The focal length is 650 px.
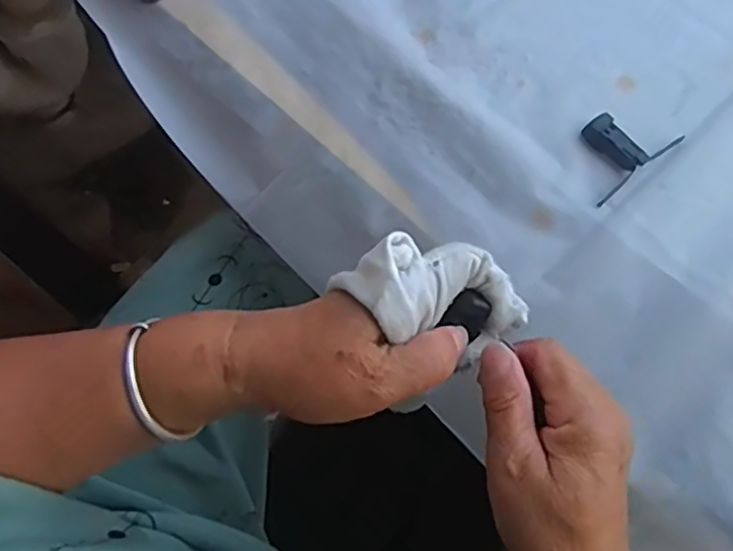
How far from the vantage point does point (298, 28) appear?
478mm

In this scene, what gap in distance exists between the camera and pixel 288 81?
0.47 meters

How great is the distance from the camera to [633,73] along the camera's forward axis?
454mm

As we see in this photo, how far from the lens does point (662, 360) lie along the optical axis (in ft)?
1.19

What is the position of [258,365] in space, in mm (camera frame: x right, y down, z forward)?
(-44, 37, 284)

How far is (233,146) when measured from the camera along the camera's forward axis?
1.547 ft

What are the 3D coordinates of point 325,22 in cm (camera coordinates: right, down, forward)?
(-2.7, -18.9, 47.9)

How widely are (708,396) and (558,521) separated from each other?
0.500ft

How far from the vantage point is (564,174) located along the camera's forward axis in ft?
1.38

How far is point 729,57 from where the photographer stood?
17.78 inches

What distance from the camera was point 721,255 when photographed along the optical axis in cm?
38.2

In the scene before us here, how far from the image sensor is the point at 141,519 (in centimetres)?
42.0

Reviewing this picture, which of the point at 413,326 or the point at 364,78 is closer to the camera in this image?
the point at 413,326

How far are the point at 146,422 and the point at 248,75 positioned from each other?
26.5cm

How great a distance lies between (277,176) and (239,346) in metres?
0.20

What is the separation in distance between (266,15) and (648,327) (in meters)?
0.35

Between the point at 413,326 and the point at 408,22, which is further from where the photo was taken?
the point at 408,22

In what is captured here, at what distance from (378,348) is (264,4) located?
327 mm

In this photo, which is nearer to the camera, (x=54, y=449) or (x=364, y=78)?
(x=54, y=449)

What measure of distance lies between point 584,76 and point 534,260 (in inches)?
6.27

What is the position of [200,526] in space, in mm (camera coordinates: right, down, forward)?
(-100, 154, 426)
